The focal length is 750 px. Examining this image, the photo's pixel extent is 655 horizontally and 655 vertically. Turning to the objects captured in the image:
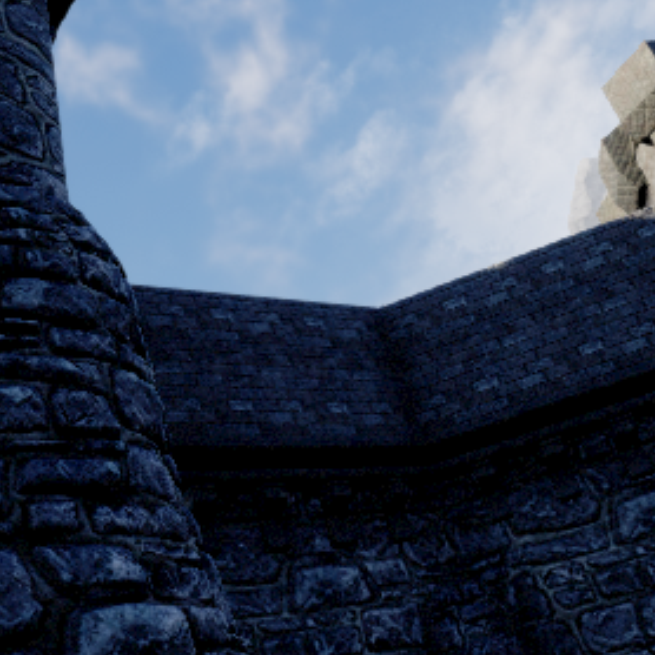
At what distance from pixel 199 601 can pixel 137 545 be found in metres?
0.67

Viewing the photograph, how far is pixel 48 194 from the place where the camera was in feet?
25.6

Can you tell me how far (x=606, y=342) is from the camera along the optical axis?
1118cm

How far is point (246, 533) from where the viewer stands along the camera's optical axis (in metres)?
9.53

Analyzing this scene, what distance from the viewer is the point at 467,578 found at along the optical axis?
10588 millimetres

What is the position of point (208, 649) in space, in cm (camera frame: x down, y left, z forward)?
(239, 89, 535)

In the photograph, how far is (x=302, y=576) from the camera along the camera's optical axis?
9548 mm

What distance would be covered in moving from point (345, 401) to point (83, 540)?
20.5 ft

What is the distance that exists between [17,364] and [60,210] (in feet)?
7.64

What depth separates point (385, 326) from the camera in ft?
40.4

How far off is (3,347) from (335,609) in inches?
223

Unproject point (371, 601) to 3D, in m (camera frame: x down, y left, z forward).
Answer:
(3.69, -0.57, 9.78)

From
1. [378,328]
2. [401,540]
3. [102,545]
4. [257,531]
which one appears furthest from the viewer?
[378,328]

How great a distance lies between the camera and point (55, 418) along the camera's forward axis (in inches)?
224

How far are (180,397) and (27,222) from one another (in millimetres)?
3429

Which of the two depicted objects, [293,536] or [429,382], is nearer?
[293,536]

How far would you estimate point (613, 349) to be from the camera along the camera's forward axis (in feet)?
36.4

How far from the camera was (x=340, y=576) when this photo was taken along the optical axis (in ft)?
32.2

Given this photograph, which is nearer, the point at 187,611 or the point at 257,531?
the point at 187,611

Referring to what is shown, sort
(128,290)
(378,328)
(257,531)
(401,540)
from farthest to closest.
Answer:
(378,328)
(401,540)
(257,531)
(128,290)

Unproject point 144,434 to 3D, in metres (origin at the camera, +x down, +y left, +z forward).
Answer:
(0.95, 1.59, 6.41)

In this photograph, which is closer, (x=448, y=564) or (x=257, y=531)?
(x=257, y=531)

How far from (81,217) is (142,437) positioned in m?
2.81
